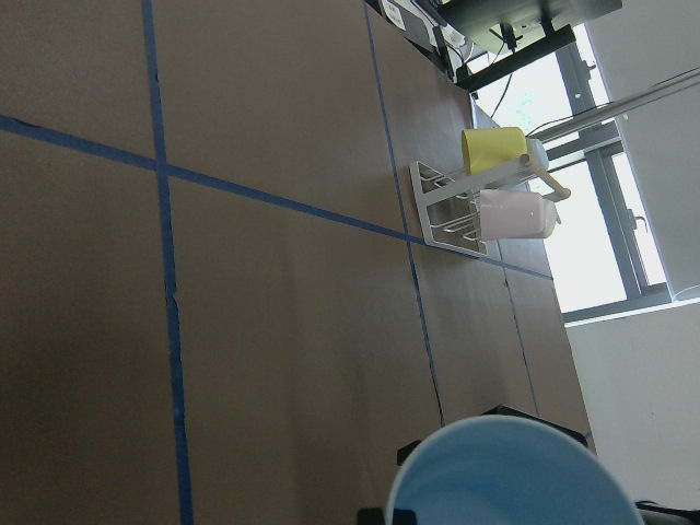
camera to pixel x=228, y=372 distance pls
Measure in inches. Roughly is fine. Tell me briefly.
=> Relative to the camera, pixel x=228, y=372 sits at a depth of 16 inches.
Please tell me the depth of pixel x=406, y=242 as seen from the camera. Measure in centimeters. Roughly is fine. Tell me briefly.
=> The distance between the lens and pixel x=406, y=242 is 71 centimeters.
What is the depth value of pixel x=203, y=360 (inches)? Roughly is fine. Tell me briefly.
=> Along the camera's viewing axis, pixel x=203, y=360 is 15 inches out.
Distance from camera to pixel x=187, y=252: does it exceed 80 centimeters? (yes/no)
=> no
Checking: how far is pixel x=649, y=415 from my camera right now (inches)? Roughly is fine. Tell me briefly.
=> Seen from the camera, pixel x=649, y=415 lies at a depth of 88 inches.
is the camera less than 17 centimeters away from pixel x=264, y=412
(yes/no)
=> no
